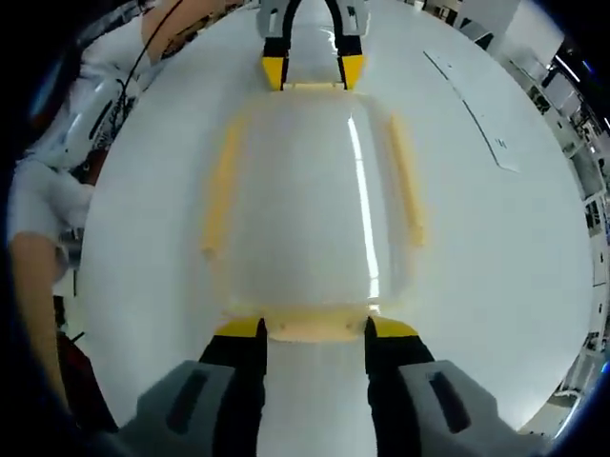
**Question:** Relative to the camera, is the surface at (311, 322) nearer than the surface at (442, 198)?
**Answer:** Yes.

**Question:** Is distance camera to the surface at (216, 231) smaller than 8 cm?
**Answer:** No.

**Question:** What depth would a depth sensor at the camera report for the surface at (417, 135)? Reply in plain English.
**Answer:** About 16.1 cm.

**Question:** How far is the surface at (271, 148) from where the picture was taken? Reply in plain English.
**Answer:** It's roughly 15.5 cm from the lens.

**Question:** I need to know which of the surface at (430, 195) and the surface at (356, 391) is farther from the camera. Reply in plain English.
**Answer:** The surface at (430, 195), by depth.

**Question:** Work out how far the surface at (216, 231) is from the surface at (417, 135). Reply in plain English.
**Answer:** Estimated: 19.7 cm.

